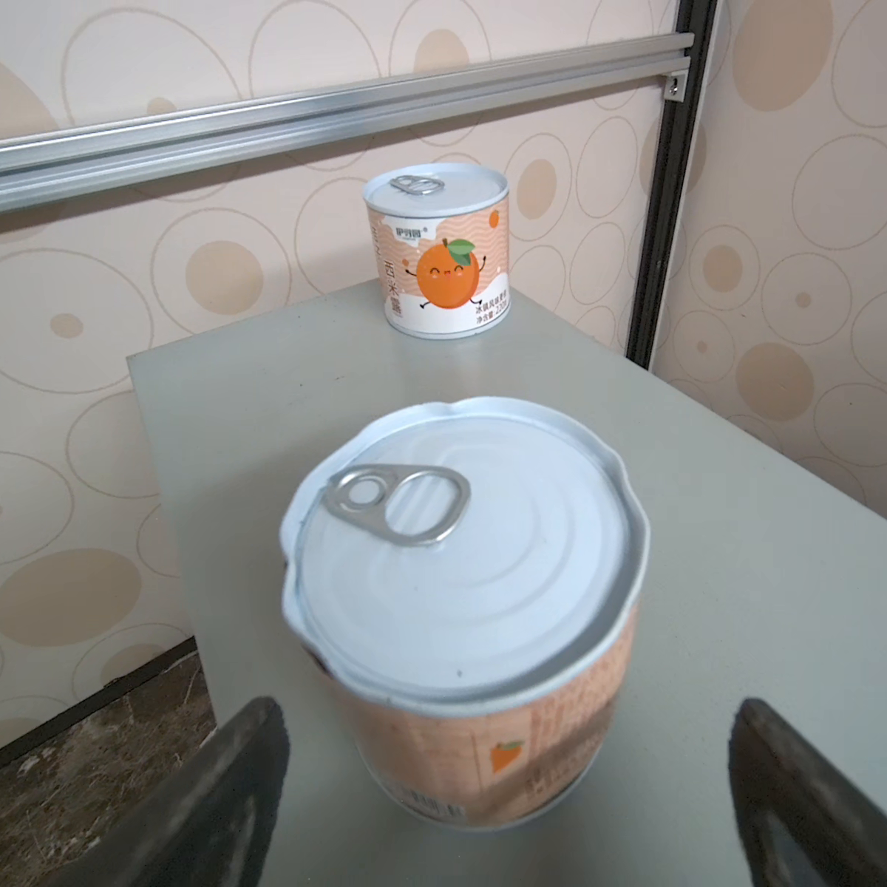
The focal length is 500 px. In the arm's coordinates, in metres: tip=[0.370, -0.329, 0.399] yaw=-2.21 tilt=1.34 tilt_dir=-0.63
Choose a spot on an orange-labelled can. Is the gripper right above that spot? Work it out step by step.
Orange-labelled can: at (465, 554)
Where the gripper would land: (502, 731)
Gap right in the image ≈ -0.007 m
Gap up in the image ≈ 0.021 m
Image right, in the arm's axes = (cos(yaw), sin(yaw)) = (cos(-2.21), sin(-2.21)) = (-0.597, -0.803)
Image up, in the arm's axes = (-sin(yaw), cos(yaw)) = (0.803, -0.597)
Move = gap right × image right + gap up × image up = -0.007 × (-0.597, -0.803) + 0.021 × (0.803, -0.597) = (0.021, -0.007) m
New position = tip + move = (0.370, -0.329) + (0.021, -0.007) = (0.391, -0.336) m
Distance to move = √(0.021² + (-0.007)²) = 0.022 m
Lined up (within 0.02 m)? 0.022 ≥ 0.02, so no
